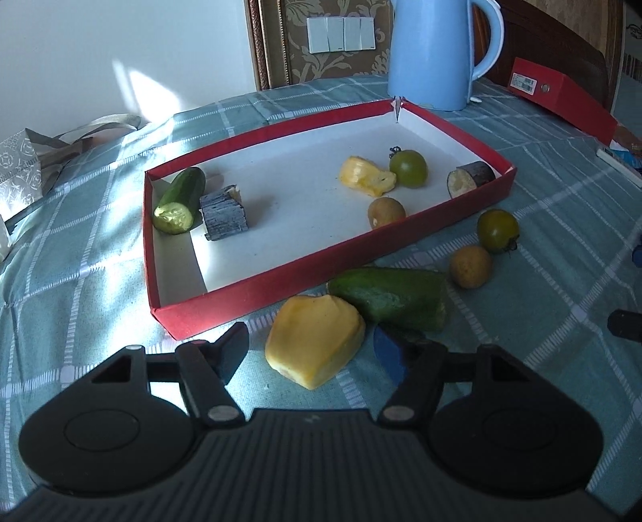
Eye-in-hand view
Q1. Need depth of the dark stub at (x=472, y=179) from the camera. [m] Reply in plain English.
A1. Around 0.213 meters.

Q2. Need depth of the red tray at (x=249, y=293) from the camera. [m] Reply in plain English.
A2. Around 0.164 meters.

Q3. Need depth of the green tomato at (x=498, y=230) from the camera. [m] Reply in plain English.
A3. Around 0.187 meters.

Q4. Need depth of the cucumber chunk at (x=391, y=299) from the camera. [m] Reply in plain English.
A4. Around 0.153 meters.

